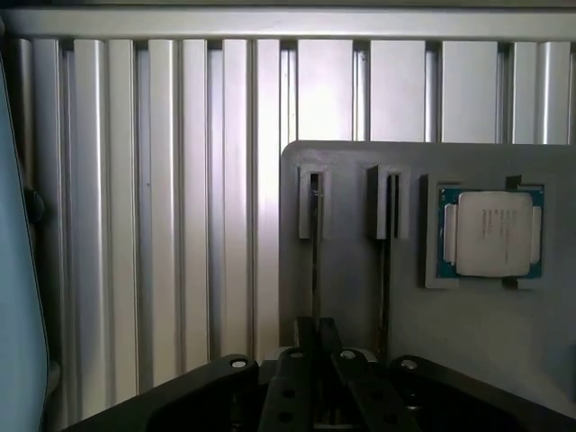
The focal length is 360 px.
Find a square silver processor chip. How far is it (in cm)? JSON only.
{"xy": [495, 220], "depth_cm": 17.3}
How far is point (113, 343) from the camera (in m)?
0.20
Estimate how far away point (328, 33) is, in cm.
19.1
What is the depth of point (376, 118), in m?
0.19
